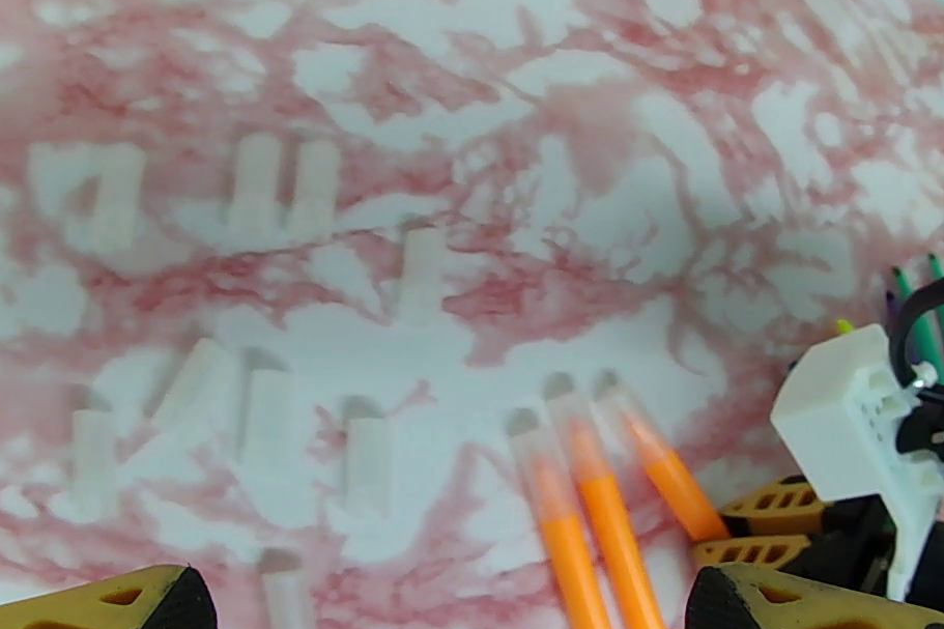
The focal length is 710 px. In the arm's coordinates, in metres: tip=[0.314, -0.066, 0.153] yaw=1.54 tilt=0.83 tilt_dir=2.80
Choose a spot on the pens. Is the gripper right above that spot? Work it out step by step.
Pens: pixel (617, 536)
Spot straight below the gripper: (273, 518)
Error right in the image ≈ 0.131 m
Error up in the image ≈ -0.011 m
Image right, in the arm's axes = (cos(yaw), sin(yaw)) = (cos(1.54), sin(1.54)) = (0.031, 1.000)
Image up, in the arm's axes = (-sin(yaw), cos(yaw)) = (-1.000, 0.031)
Move = error right × image right + error up × image up = 0.131 × (0.031, 1.000) + (-0.011) × (-1.000, 0.031) = (0.015, 0.131) m
New position = tip + move = (0.314, -0.066) + (0.015, 0.131) = (0.329, 0.065) m
Length of the move = √(0.015² + 0.131²) = 0.132 m
Lined up (within 0.02 m)? 0.132 ≥ 0.02, so no
